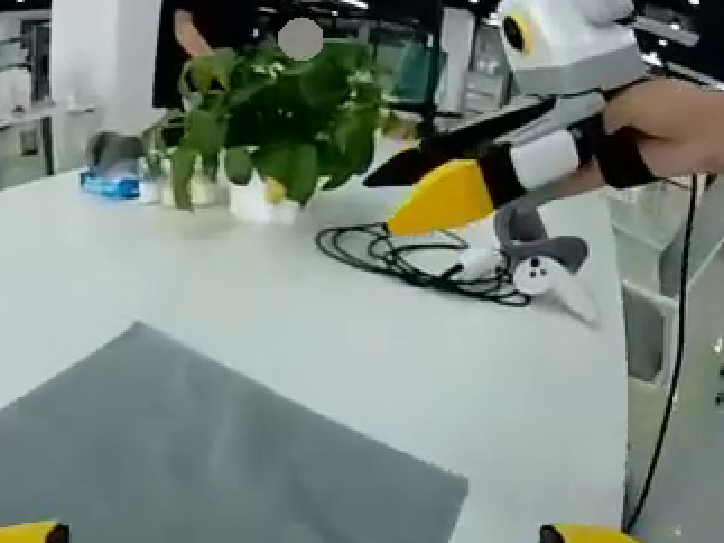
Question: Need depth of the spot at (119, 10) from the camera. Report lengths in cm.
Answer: 249 cm

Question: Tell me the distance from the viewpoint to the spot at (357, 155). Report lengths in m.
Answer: 0.64 m

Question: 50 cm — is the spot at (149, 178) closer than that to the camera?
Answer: no

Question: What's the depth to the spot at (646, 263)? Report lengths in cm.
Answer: 124 cm

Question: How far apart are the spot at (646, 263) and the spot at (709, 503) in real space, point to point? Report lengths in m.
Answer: 1.00 m

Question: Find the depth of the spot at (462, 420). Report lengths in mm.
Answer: 381 mm

